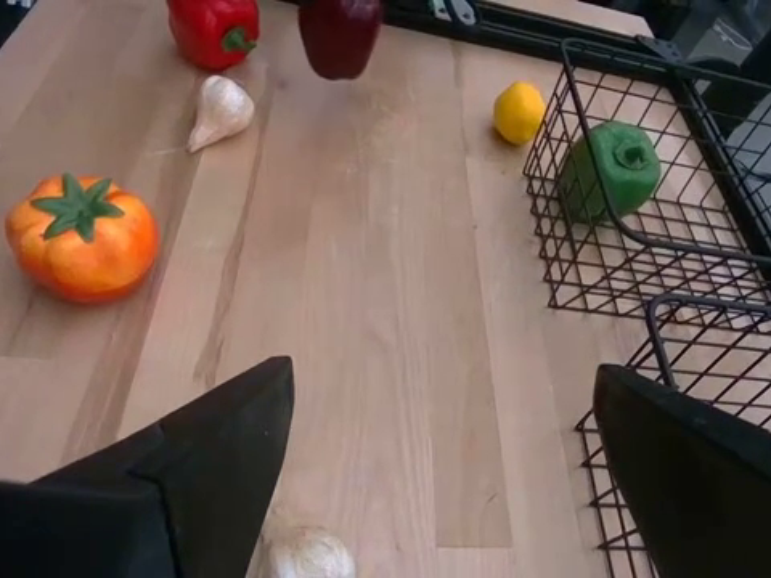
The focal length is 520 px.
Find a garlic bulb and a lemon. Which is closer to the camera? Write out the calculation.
Garlic bulb: at (225, 114), depth ≈ 42.0 cm
Lemon: at (518, 103), depth ≈ 50.6 cm
Comparison: 42.0 < 50.6
Closer: garlic bulb
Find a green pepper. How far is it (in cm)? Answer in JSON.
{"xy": [625, 162], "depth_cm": 43.7}
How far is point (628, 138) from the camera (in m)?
0.448
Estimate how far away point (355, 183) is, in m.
0.451
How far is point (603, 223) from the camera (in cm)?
49.2
